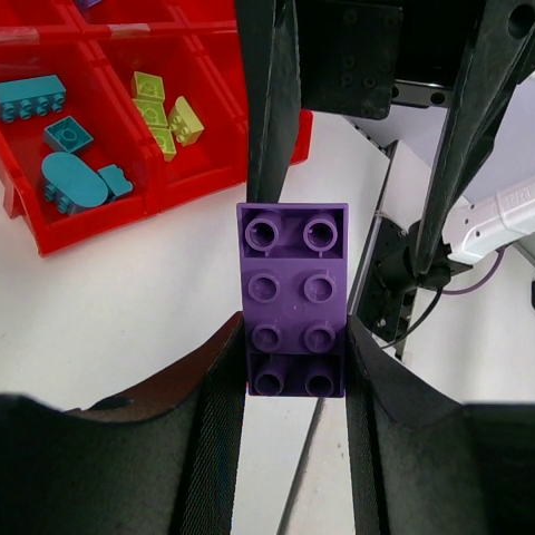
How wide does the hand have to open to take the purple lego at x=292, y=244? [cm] 3.0 centimeters
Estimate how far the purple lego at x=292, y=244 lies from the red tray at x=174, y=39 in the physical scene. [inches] 18.2 inches
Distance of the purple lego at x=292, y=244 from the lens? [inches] 5.1 inches
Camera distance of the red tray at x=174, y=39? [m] 0.486 meters
